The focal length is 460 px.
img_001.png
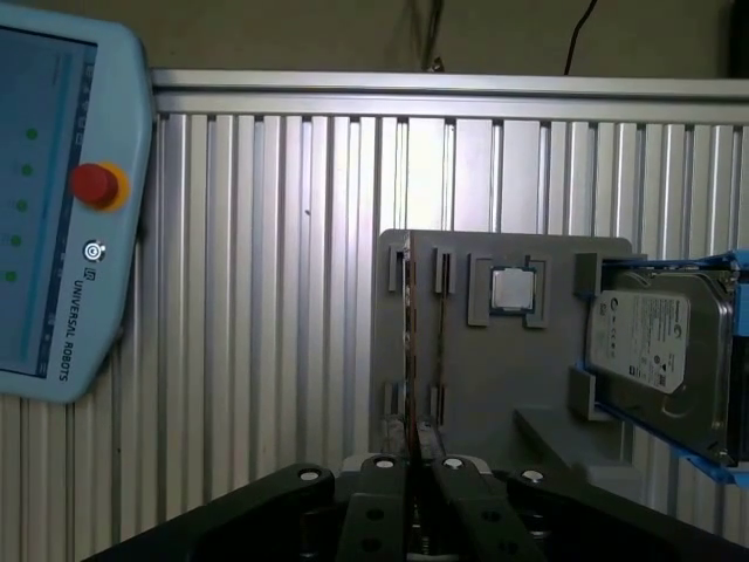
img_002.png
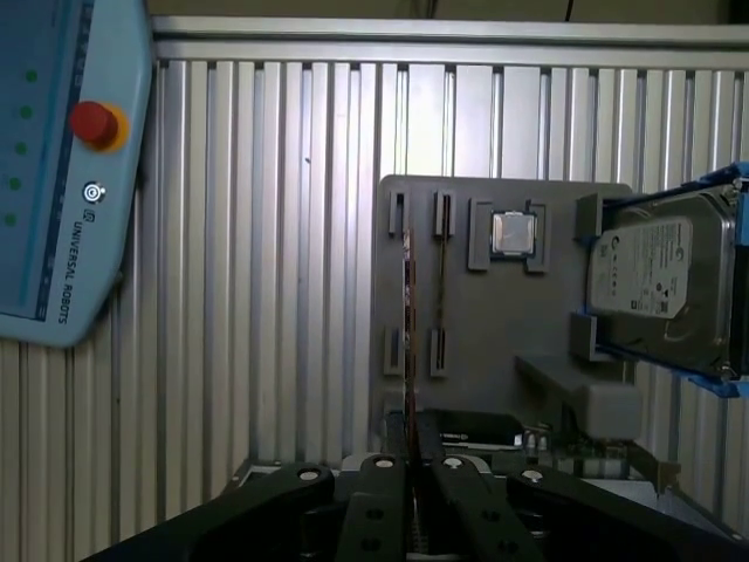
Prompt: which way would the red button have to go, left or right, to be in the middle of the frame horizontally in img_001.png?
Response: Right.

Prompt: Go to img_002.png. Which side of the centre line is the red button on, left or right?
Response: Left.

